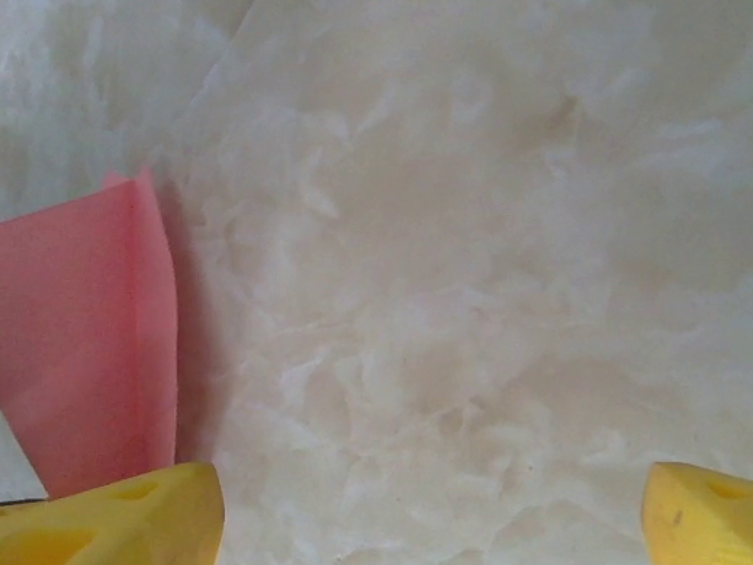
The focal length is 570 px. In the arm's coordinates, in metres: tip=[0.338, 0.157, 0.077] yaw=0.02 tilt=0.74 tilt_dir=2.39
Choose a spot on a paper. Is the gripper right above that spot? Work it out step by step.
Paper: at (70, 283)
Where the gripper would land: (574, 418)
Error right in the picture ~ -0.197 m
Error up in the picture ~ 0.039 m
Picture right, in the arm's axes = (cos(yaw), sin(yaw)) = (cos(0.02), sin(0.02)) = (1.000, 0.020)
Picture up, in the arm's axes = (-sin(yaw), cos(yaw)) = (-0.020, 1.000)
Move = error right * picture right + error up * picture up = -0.197 * (1.000, 0.020) + 0.039 * (-0.020, 1.000) = (-0.198, 0.035) m
Goal = tip + move = (0.338, 0.157) + (-0.198, 0.035) = (0.140, 0.192) m
Length of the move = sqrt((-0.198)**2 + 0.035**2) = 0.201 m
Lined up (within 0.02 m)? 0.201 >= 0.02, so no
